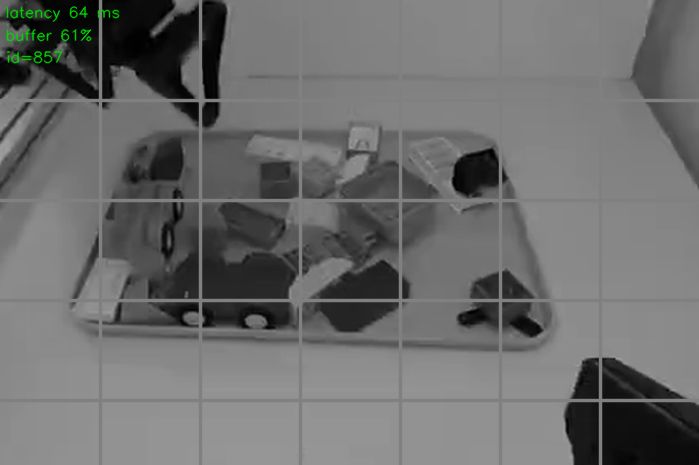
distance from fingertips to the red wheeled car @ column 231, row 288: 16.4 in
